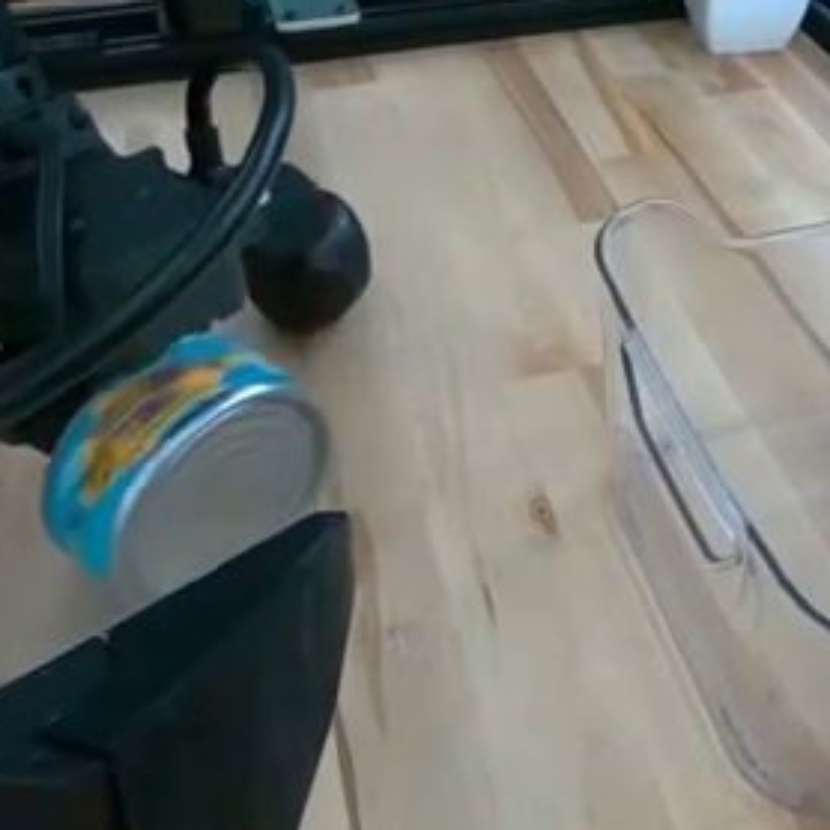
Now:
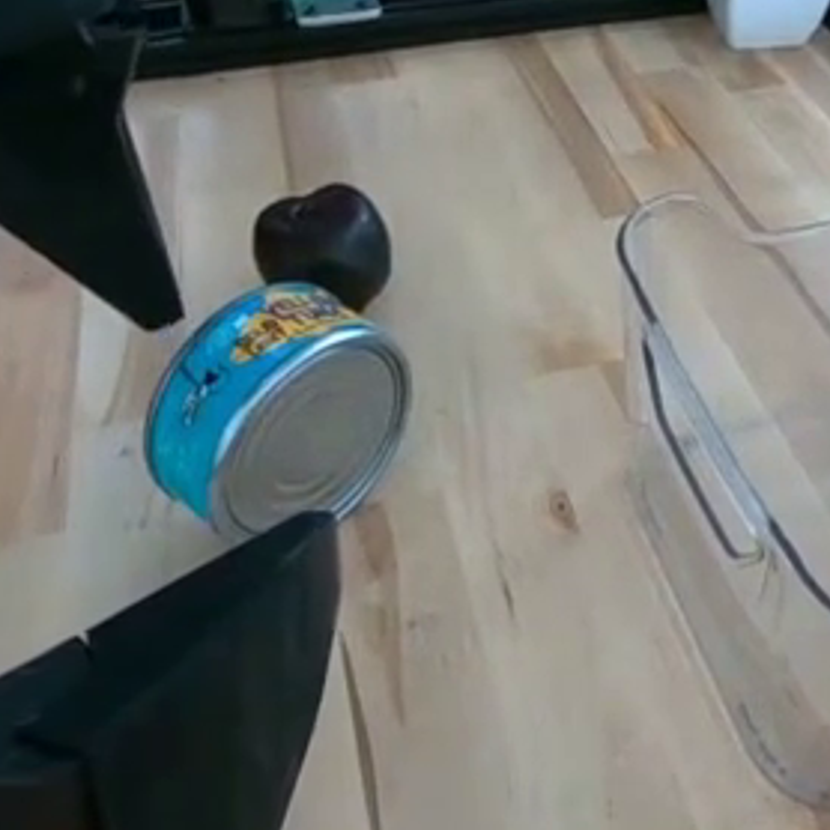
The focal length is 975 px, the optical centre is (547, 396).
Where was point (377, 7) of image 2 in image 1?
[356, 12]
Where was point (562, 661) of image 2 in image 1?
[543, 666]
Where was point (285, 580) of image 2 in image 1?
on the gripper
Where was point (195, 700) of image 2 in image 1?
on the gripper
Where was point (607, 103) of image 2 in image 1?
[586, 107]
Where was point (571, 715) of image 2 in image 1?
[552, 720]
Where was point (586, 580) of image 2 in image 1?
[567, 585]
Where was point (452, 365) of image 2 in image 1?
[432, 371]
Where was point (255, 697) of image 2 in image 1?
on the gripper
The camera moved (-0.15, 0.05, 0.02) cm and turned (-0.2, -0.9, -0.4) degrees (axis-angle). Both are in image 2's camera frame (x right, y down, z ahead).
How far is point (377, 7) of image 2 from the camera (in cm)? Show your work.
Same point in image 1: (356, 12)
Lens distortion: small
Without the rotation = (356, 12) rotated by (0.2, 0.9, 0.4) degrees = (374, 8)
Shift in x = 374 − 377 = -3 px, too small to triangulate
Depth by eye ≈ 58.8 cm
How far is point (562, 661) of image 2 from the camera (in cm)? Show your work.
Same point in image 1: (543, 666)
Lens distortion: small
Without the rotation = (543, 666) rotated by (0.2, 0.9, 0.4) degrees = (556, 662)
Shift in x = 556 − 562 = -6 px, too small to triangulate
Depth by eye ≈ 30.7 cm
